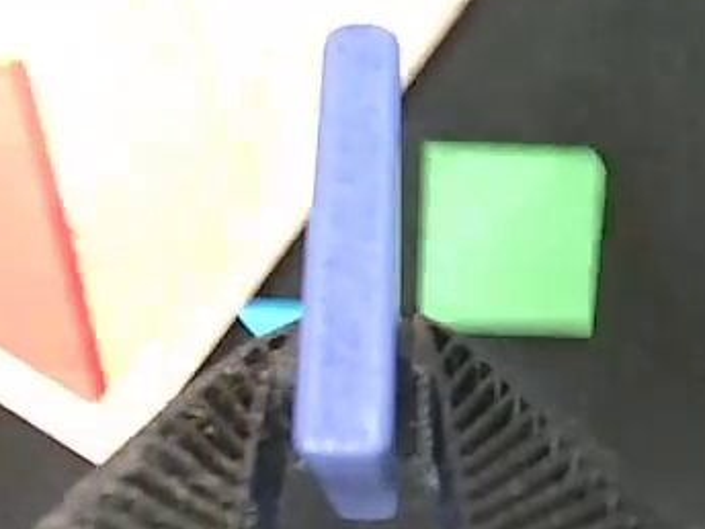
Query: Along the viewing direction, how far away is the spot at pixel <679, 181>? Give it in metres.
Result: 0.199 m
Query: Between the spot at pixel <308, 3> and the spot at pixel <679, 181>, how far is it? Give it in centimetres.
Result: 8.8 cm
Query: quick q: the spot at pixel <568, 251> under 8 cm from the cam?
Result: No
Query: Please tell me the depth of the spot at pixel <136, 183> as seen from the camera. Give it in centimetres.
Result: 18.7 cm
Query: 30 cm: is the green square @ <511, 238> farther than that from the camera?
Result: No
